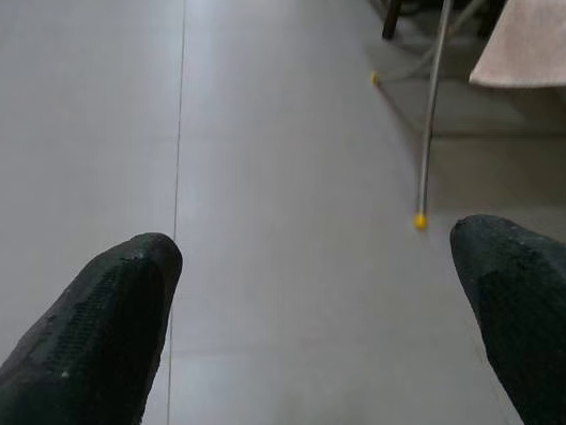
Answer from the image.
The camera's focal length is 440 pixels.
Input: Which of the two, point <1, 232> or point <516, 2>, is further from the camera?
Output: Point <1, 232>
Input: How far away from the viewer does point <201, 334> sit (millimeters)?
Output: 850mm
Input: Okay, point <301, 275> versus point <365, 386>: which one's closer to the camera?
Output: Point <365, 386>
Input: which of point <414, 226> and point <182, 89> does the camera see from farther away
Output: Point <182, 89>
